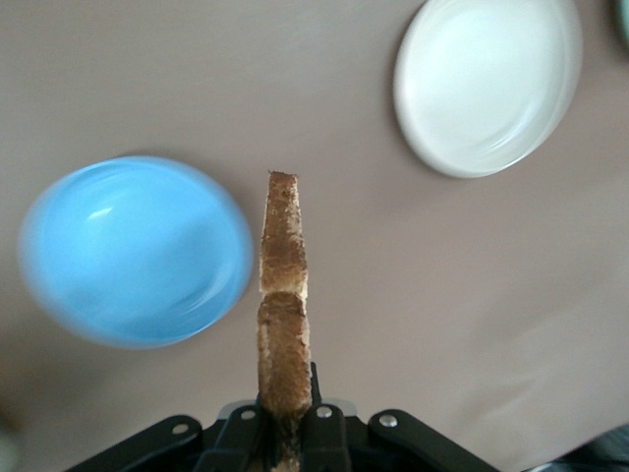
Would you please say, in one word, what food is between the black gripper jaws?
Bread
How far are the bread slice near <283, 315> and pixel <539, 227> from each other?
Roughly 47.4 cm
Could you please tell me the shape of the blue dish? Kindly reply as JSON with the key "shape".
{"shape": "round"}
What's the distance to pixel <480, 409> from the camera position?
Roughly 59.4 cm
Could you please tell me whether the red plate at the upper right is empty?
The plate at the upper right is actually white rather than red, and it looks empty.
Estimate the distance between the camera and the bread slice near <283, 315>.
Roughly 12.7 cm
